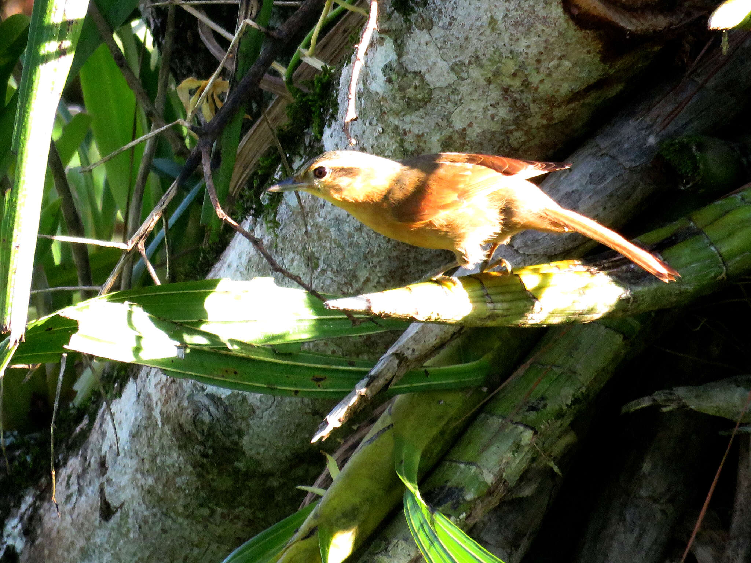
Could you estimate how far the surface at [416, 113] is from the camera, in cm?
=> 43.6
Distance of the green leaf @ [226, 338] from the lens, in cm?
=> 39.0
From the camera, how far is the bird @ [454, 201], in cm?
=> 42.2
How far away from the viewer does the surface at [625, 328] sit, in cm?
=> 42.6
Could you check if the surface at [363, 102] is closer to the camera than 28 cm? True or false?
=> false
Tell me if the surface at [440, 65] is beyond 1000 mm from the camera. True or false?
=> false
